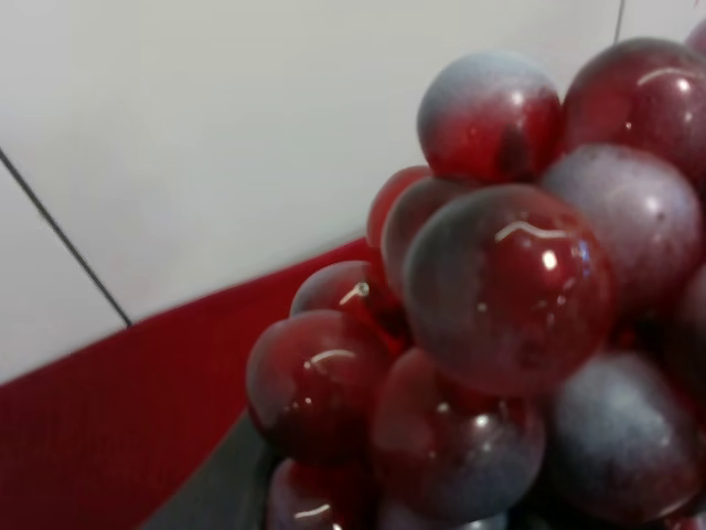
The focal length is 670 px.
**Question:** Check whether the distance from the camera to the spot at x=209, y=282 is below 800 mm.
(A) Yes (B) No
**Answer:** A

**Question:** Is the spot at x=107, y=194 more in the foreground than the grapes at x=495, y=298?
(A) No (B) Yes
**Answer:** A

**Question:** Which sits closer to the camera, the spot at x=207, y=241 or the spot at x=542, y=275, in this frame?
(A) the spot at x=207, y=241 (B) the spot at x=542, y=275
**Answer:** B

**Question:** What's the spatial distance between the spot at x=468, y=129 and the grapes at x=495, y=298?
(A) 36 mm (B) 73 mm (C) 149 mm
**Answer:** A

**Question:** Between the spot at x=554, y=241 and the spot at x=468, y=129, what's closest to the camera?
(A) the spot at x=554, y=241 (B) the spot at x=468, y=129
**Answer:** A

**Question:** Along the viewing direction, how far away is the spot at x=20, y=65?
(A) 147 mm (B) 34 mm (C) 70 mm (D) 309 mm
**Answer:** D

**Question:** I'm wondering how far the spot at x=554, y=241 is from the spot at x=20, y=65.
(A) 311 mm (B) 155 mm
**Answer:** A

